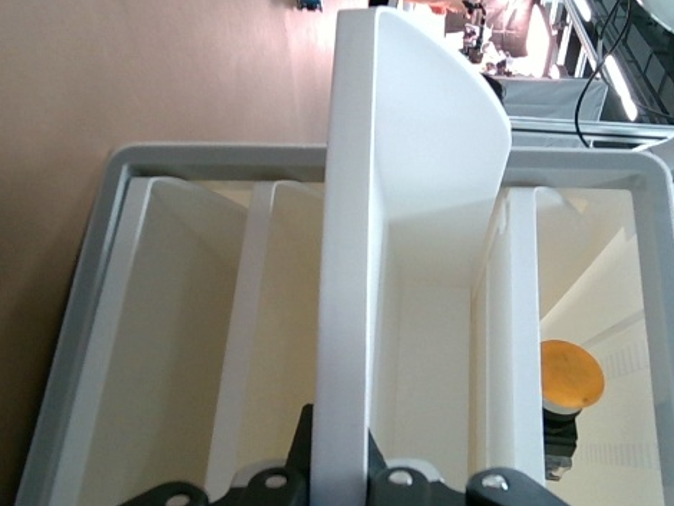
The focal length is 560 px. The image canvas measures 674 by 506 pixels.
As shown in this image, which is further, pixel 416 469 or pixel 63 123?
pixel 63 123

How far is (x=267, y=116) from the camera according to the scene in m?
0.59

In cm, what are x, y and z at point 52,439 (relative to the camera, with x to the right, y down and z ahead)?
(-12.5, 8.2, 25.7)

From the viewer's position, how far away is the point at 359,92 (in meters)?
0.15

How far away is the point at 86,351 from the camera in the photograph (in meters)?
0.27

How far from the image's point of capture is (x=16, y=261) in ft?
0.80

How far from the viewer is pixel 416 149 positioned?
0.22 m

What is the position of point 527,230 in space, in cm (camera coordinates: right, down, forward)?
(9.2, -1.1, 26.4)

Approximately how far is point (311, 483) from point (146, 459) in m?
0.20

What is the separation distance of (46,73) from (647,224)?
29.2 cm

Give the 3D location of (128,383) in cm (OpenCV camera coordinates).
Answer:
(-10.4, 6.5, 28.9)

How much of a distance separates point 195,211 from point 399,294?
0.13 m

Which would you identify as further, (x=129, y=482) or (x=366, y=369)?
(x=129, y=482)

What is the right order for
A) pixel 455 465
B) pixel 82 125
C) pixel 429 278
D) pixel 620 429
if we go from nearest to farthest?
pixel 620 429 → pixel 82 125 → pixel 455 465 → pixel 429 278

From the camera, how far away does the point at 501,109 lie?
20.3cm

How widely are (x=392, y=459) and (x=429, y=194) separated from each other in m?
0.17

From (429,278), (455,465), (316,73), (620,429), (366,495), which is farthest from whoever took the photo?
(316,73)

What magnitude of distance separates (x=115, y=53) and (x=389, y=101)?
0.609 ft

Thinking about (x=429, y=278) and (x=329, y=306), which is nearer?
(x=329, y=306)

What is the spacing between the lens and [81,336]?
271mm

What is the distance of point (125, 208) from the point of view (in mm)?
295

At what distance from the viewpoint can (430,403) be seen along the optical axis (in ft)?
1.15

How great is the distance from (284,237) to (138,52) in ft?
0.47
